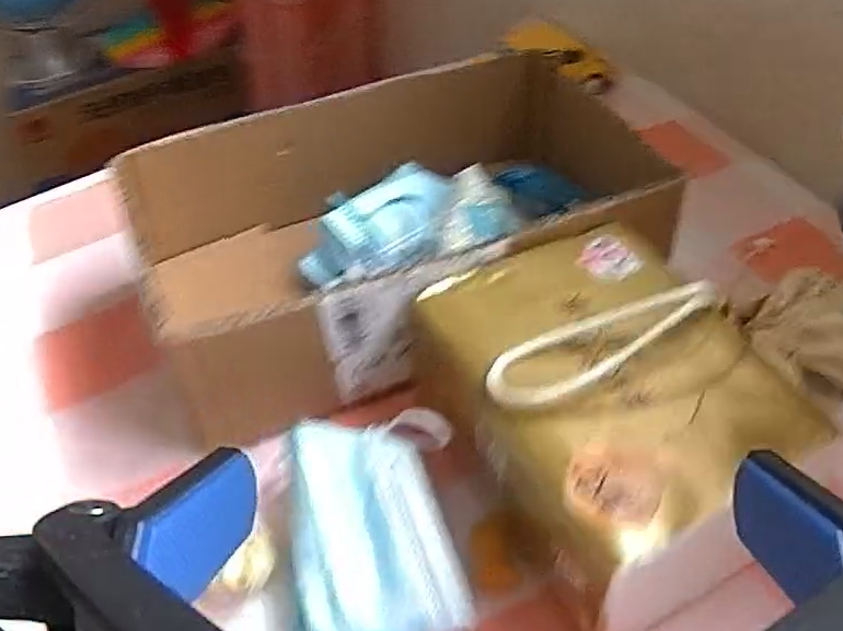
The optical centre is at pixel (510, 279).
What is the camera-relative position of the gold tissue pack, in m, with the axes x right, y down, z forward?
(0.036, 0.062, 0.233)
